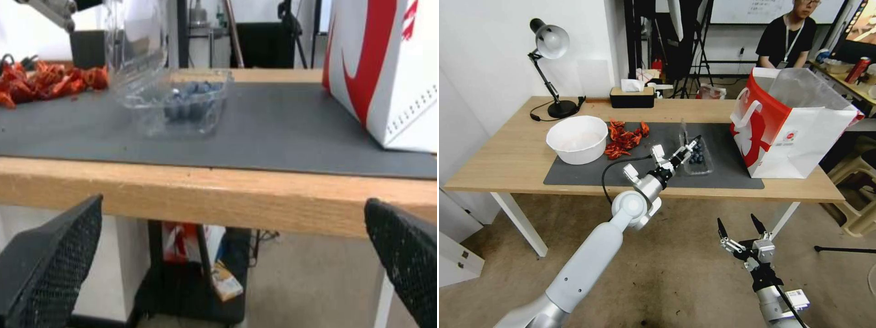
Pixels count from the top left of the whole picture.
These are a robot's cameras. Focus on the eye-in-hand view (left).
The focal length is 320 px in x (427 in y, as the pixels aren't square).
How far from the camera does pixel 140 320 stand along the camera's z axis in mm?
1270

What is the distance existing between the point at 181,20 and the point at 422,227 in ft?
5.043

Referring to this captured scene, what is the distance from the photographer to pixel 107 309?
118.6 cm

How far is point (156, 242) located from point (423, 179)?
1193 millimetres

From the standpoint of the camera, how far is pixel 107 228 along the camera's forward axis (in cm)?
109.4

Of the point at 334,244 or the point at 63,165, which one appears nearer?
the point at 63,165

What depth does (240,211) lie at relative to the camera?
0.216 metres

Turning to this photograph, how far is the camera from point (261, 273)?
1.524 m

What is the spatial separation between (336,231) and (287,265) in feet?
4.749

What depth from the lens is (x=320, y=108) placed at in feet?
1.375

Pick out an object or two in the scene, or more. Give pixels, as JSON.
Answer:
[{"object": "clear lid", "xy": [137, 19]}]

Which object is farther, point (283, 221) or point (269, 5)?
point (269, 5)

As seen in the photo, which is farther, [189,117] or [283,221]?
[189,117]

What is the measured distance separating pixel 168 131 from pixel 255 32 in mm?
2669

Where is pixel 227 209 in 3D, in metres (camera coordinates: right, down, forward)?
(0.007, 0.024, 0.218)

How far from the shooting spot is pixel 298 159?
25.5 centimetres

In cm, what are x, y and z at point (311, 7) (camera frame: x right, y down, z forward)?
(72.4, -91.0, 255.8)

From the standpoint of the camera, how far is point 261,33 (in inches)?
110.20
